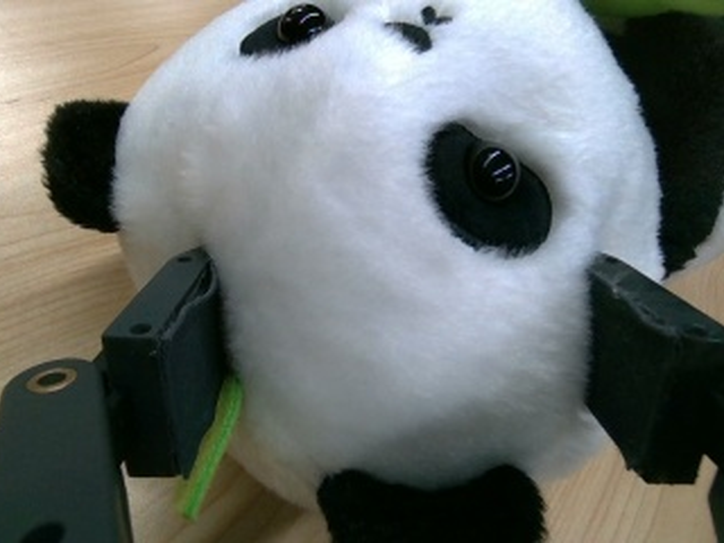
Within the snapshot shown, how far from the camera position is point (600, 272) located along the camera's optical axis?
3.24 inches

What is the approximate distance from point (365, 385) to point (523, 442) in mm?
29

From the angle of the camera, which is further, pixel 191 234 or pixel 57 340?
pixel 57 340

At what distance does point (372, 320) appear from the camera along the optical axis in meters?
0.089

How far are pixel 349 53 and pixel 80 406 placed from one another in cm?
7.5

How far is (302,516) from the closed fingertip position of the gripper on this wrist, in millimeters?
62

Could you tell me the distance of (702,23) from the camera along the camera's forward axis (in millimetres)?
109

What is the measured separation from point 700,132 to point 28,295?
176mm

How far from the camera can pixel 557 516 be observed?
15.0 cm

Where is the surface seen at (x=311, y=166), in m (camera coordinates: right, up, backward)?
(-0.009, 0.019, -0.090)

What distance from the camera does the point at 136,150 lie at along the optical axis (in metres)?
0.105

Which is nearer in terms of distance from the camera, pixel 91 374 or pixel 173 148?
pixel 91 374

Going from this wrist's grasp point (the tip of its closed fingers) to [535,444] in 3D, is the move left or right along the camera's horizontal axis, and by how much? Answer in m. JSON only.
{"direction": "right", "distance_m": 0.025}

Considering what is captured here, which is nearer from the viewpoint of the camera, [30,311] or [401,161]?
[401,161]

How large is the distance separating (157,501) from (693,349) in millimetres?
116

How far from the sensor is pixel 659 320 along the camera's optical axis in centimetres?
6.9

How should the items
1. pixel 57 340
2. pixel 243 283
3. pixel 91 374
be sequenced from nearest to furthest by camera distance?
pixel 91 374 → pixel 243 283 → pixel 57 340

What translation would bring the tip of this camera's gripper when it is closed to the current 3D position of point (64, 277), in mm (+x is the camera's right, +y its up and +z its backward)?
(-95, 5, -30)

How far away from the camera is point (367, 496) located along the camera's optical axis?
0.079 metres

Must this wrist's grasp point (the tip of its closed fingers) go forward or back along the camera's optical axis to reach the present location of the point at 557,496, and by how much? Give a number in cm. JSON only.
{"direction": "forward", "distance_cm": 4.2}

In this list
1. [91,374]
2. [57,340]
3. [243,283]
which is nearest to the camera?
[91,374]

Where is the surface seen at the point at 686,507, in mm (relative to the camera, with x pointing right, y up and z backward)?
(108, -79, -168)

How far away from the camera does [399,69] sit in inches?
3.60

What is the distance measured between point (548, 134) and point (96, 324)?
12.8cm

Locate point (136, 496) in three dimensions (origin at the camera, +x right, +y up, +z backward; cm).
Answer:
(-5.5, -5.5, -11.5)

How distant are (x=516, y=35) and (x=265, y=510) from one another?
0.123 metres

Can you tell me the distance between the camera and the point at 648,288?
0.255 feet
